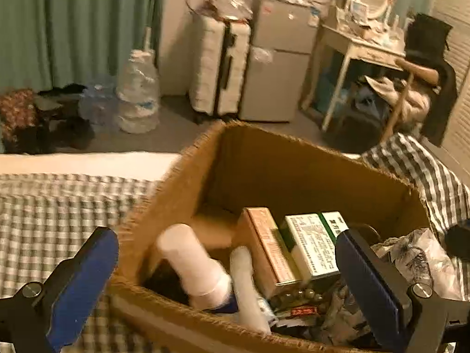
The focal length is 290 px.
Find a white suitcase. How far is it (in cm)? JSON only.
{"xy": [215, 92], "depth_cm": 169.5}
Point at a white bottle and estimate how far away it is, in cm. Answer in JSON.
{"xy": [138, 90], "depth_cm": 143.0}
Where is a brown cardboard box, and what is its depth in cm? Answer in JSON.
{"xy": [238, 165], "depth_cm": 36.1}
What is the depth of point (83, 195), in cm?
38.0
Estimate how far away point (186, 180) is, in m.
0.28
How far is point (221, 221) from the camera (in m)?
0.39
